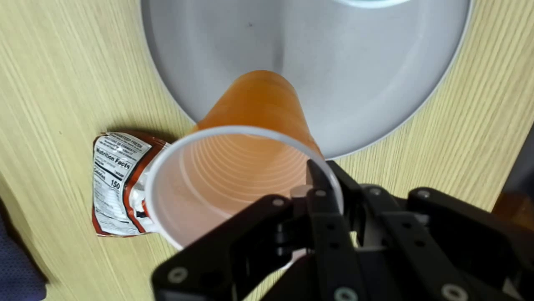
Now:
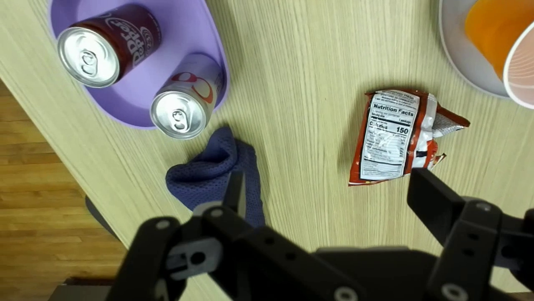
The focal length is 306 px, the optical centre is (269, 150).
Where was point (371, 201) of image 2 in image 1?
[153, 251]
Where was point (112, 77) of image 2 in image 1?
out of view
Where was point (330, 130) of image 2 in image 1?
[79, 169]
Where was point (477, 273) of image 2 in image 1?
on the gripper
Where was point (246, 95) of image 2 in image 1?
out of view
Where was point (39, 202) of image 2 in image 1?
out of view
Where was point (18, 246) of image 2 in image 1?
out of view
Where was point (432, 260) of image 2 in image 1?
on the gripper
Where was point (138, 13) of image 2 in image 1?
out of view
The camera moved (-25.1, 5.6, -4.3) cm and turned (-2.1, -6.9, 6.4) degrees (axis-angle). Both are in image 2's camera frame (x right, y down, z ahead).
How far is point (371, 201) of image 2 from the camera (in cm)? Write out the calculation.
Same point in image 1: (153, 251)
Lens distortion: small
Without the rotation = (153, 251) rotated by (2.1, 6.9, -6.4) degrees = (205, 245)
Disparity in x = 205 - 371 = -166 px
Pixels from centre = 205 - 269 = -64 px
Depth = (focal length * move right - pixels from centre * move ahead) / disparity = (306 * (-25.1) - (-64) * (-4.3)) / (-166) = (-7680.6 - 275.2) / (-166) = -7955.8 / (-166) = 47.9 cm
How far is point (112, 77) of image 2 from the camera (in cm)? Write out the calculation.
Same point in image 1: out of view, so can't triangulate
Depth: about 27.8 cm
